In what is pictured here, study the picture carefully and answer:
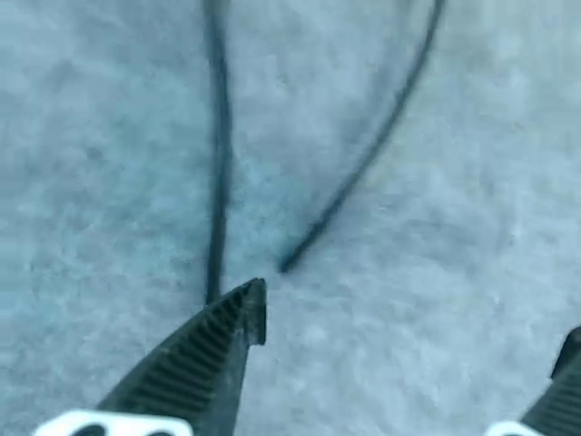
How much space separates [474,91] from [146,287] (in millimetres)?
127

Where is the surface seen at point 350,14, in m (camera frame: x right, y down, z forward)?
(0.017, -0.068, 0.138)

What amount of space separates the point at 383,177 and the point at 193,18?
0.270ft

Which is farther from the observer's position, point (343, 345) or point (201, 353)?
point (343, 345)

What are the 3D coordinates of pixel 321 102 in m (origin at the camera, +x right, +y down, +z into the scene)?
(0.007, -0.039, 0.137)

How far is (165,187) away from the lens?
0.443 feet

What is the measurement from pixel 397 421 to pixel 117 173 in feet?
0.405

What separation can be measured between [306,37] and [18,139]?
101 mm

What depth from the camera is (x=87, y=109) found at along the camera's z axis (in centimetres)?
13.5

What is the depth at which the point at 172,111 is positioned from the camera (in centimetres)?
13.6

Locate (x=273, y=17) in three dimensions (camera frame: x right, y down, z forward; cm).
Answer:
(-0.9, -6.7, 13.7)

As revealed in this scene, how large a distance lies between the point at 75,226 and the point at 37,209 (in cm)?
1.4

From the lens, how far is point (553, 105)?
137 mm

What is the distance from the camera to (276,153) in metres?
0.136

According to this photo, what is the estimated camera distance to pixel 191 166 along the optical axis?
0.135 meters

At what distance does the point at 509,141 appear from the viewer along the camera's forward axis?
0.137 meters

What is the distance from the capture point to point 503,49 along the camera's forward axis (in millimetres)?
138

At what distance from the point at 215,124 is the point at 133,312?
2.65 inches

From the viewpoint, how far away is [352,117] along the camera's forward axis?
0.137m

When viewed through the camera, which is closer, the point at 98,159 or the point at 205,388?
the point at 205,388

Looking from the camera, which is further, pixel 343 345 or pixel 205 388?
pixel 343 345
